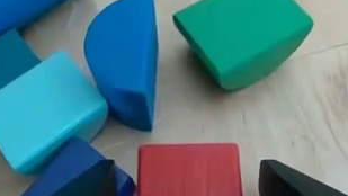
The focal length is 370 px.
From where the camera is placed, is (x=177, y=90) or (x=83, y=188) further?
(x=177, y=90)

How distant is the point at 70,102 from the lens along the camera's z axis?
0.113m

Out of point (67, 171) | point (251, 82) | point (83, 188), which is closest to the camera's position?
point (83, 188)

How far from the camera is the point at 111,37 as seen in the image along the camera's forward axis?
4.37 inches

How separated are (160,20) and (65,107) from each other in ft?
0.183

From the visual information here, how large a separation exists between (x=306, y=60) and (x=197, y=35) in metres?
0.045

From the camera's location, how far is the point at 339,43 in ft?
0.459

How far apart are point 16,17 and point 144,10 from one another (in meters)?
0.055

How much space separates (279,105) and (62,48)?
8.5 cm

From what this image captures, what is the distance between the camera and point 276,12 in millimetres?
121

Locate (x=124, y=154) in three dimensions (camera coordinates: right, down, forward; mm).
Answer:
(-17, 19, 123)

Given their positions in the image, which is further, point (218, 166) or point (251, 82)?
point (251, 82)

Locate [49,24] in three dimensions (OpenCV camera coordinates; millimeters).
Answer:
(-51, -30, 148)

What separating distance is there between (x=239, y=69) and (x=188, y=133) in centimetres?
2.8

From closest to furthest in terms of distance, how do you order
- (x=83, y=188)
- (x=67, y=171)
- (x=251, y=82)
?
(x=83, y=188), (x=67, y=171), (x=251, y=82)

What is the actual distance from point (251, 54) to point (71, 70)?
0.058 meters

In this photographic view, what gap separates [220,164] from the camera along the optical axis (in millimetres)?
100

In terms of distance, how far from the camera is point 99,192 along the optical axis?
8.3 centimetres

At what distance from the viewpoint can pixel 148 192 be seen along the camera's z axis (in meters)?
0.097

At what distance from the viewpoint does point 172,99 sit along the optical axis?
131 mm

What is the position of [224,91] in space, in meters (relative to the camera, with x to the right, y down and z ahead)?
(0.018, -0.002, 0.132)

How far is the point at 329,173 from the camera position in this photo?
0.119 m
